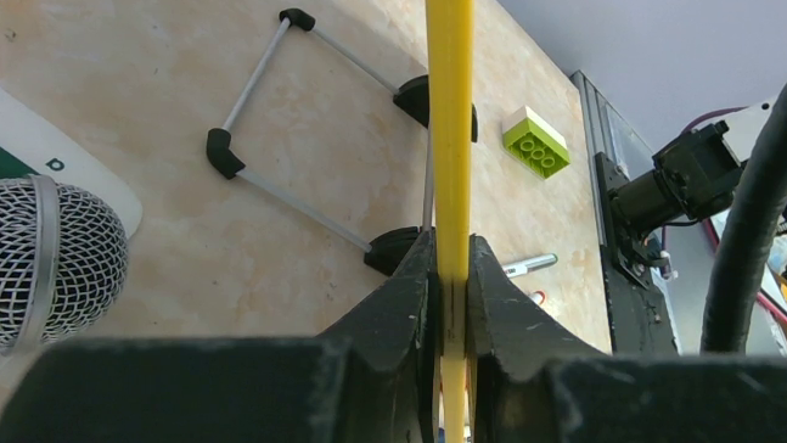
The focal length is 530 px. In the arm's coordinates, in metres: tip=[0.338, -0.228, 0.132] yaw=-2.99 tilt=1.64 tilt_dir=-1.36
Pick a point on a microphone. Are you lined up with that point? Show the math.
Microphone: at (24, 234)
Where the gripper would land if lowered straight down: (254, 386)
Gap right in the picture ~ -0.092 m
Gap up in the picture ~ -0.002 m
Picture right, in the arm's axes = (cos(yaw), sin(yaw)) = (cos(-2.99), sin(-2.99)) = (-0.989, -0.151)
Picture up, in the arm's axes = (-sin(yaw), cos(yaw)) = (0.151, -0.989)
Move = gap right * picture right + gap up * picture up = -0.092 * (-0.989, -0.151) + (-0.002) * (0.151, -0.989) = (0.091, 0.016) m
Goal = tip + move = (0.338, -0.228) + (0.091, 0.016) = (0.429, -0.212) m
Length of the move = sqrt(0.091**2 + 0.016**2) = 0.092 m
Lined up (within 0.02 m)? 0.092 >= 0.02, so no
